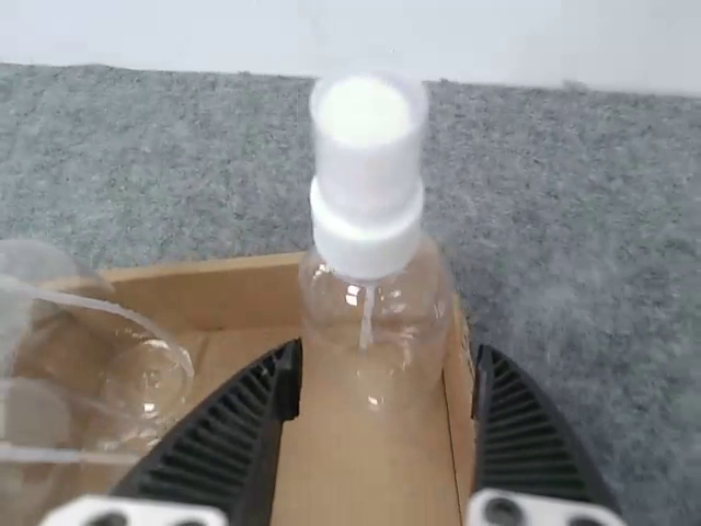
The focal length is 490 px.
Between the spot at pixel column 575, row 254 and the spot at pixel column 291, row 147, the one closer to the camera is the spot at pixel column 575, row 254.
Relative to the camera, the spot at pixel column 9, row 86 sits at a depth of 34.9 centimeters.
Measured from the camera, the spot at pixel column 611, row 73 is 25.9 centimeters away.
The spot at pixel column 122, row 276 appears at a camera distance of 19.1 centimeters.
Relative to the camera, the spot at pixel column 550, row 491 sits at a depth of 7.7 centimeters.
The range from the camera to the spot at pixel column 83, row 471 is 20.5 centimeters.
The spot at pixel column 550, row 491 lies at a distance from the spot at pixel column 122, row 276 of about 17.0 centimeters.
